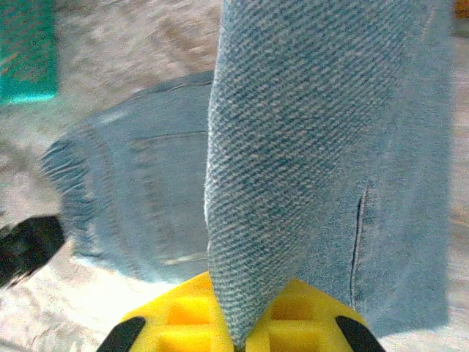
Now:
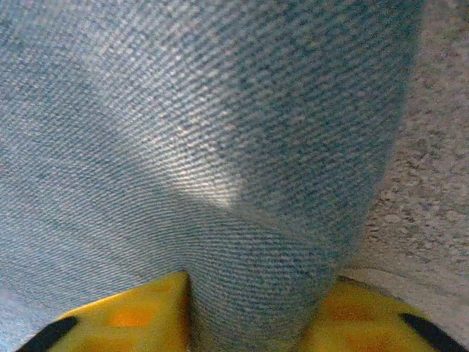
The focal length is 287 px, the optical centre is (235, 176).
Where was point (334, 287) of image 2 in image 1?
on the gripper
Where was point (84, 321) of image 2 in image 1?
on the gripper
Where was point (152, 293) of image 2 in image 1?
on the gripper
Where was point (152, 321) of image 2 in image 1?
on the gripper
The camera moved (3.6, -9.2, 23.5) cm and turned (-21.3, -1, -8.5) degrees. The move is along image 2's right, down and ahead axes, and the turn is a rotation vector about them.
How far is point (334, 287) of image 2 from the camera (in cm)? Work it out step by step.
Same point in image 1: it moves with the camera, so can't triangulate
Depth by eye ≈ 7.6 cm
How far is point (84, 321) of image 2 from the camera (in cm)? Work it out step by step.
Same point in image 1: it moves with the camera, so can't triangulate
Depth by eye ≈ 6.3 cm
